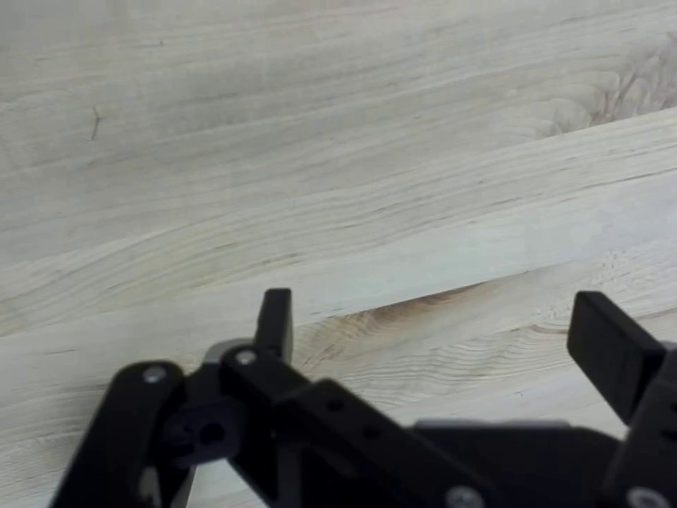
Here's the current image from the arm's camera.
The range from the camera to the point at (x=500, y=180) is 12.1 inches.
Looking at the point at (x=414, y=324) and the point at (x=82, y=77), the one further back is the point at (x=414, y=324).
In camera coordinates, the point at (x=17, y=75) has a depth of 10.0 inches.
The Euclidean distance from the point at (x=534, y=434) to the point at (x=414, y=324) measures 9.7 inches.
